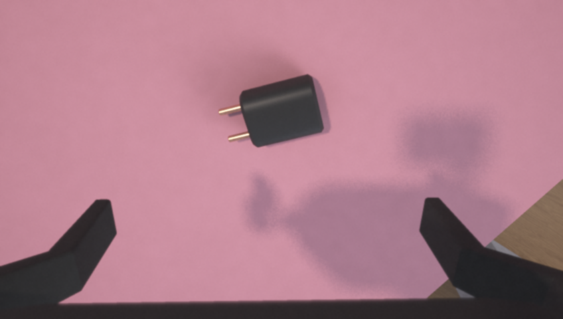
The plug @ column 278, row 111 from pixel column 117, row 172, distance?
130 millimeters.
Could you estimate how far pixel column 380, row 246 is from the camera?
309 millimeters.
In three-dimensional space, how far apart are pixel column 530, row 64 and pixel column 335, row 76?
121 millimeters.
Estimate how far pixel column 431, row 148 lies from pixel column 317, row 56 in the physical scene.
103 millimeters.
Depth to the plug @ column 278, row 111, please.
234 millimeters.
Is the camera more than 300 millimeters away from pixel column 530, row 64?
Nope.
